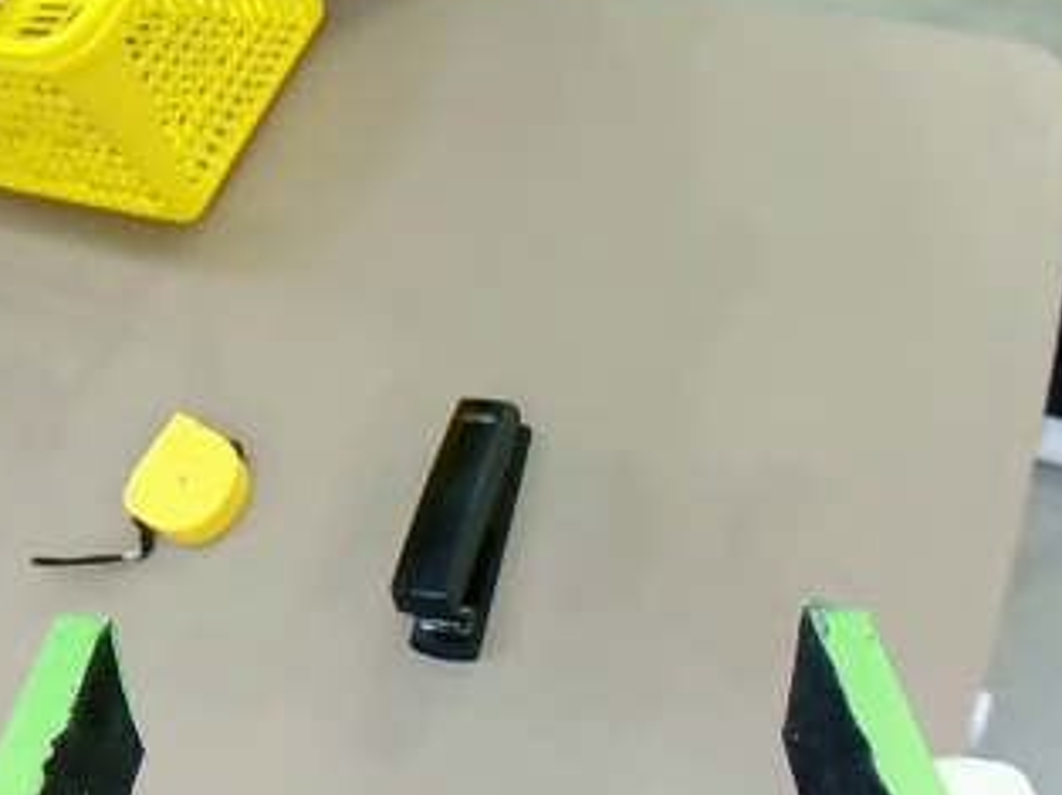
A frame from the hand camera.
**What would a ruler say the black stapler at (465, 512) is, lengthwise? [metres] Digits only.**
0.119

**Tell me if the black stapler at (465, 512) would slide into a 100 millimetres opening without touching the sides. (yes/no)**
yes

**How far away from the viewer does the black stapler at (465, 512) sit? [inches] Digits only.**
21.0

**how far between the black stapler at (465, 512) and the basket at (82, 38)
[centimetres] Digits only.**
28.4

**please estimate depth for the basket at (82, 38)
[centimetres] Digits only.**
56.4

